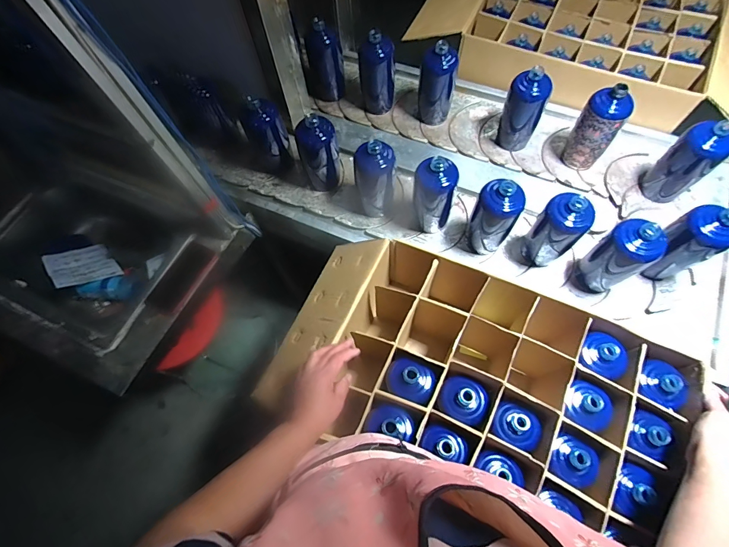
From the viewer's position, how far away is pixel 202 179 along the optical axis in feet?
2.32

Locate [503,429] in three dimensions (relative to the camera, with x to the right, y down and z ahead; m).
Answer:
(0.220, 0.246, 0.596)

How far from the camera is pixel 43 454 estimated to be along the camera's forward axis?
1312 mm

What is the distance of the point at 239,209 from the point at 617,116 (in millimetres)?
823

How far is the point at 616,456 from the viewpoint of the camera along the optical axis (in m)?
0.55

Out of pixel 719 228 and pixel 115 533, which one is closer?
pixel 719 228

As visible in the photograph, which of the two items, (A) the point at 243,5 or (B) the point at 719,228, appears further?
(A) the point at 243,5

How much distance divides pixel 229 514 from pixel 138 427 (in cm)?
123.8

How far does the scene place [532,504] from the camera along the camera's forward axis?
0.975ft

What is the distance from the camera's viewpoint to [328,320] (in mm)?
677

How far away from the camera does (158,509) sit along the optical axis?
1320mm

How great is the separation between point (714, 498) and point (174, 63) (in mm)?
1125

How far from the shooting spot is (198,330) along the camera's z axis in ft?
3.53

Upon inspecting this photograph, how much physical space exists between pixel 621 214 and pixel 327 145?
0.65 meters

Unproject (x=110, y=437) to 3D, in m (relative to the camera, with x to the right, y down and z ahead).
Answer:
(-0.912, 0.588, 1.356)

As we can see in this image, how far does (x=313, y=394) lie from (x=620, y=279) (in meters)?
0.63

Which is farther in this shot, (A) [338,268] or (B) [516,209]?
(A) [338,268]

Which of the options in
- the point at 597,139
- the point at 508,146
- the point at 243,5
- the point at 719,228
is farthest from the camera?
the point at 508,146

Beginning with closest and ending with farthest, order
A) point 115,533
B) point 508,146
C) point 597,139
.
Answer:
point 597,139, point 508,146, point 115,533

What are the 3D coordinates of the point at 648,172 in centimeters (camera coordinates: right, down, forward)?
(63.6, -22.6, 84.6)

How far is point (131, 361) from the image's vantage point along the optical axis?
744 millimetres

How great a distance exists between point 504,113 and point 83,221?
113.2 cm

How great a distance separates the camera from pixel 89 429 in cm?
135.3
